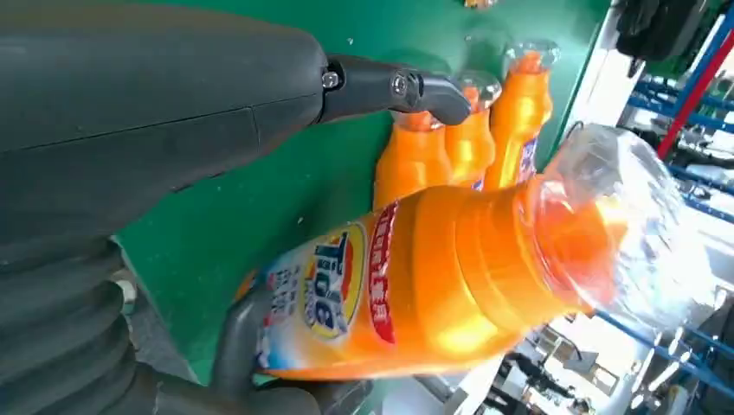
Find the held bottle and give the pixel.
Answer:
[433, 285]

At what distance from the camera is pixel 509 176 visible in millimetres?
542

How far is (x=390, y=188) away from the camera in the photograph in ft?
1.24

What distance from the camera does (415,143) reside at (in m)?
0.36

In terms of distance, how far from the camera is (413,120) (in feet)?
1.19

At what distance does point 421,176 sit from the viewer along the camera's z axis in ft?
1.21

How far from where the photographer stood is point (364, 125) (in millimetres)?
369
